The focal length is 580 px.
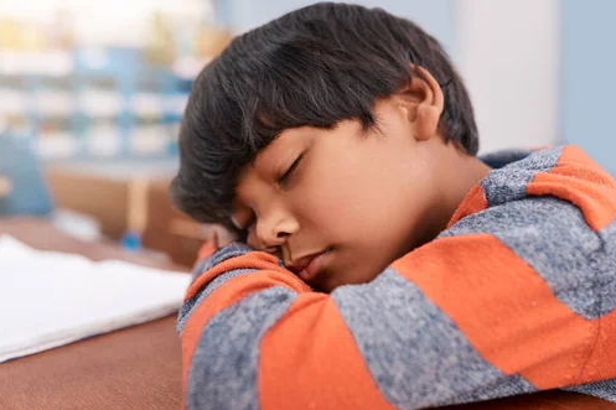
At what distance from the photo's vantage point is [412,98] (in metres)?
0.45

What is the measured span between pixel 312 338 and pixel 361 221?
15 cm

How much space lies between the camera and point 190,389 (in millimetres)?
267

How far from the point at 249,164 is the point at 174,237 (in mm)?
897

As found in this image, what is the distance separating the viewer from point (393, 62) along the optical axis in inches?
17.4

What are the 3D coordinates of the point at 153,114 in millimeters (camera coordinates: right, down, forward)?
(-912, -532, 3409)

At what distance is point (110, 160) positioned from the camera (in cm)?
330

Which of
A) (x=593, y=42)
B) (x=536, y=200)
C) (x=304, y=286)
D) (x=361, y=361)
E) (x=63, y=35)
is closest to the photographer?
(x=361, y=361)

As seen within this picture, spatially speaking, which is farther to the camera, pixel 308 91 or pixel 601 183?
pixel 308 91

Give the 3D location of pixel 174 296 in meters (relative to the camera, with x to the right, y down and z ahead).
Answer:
(-0.12, 0.08, 0.53)

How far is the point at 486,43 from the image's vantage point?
1372 millimetres

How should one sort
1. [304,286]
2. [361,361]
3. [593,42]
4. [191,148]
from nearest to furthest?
1. [361,361]
2. [304,286]
3. [191,148]
4. [593,42]

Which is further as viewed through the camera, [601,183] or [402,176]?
[402,176]

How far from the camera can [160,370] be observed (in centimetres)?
37

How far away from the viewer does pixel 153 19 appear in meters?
3.28

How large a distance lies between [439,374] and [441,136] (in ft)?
0.81

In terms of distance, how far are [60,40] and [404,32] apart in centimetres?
304

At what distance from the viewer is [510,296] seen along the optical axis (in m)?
0.28

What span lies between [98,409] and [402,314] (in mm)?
170

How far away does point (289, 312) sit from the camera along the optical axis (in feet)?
0.92

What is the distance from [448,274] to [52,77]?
320 cm

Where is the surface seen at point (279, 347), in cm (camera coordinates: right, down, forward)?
(-1, 6, 26)

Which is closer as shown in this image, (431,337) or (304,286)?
(431,337)
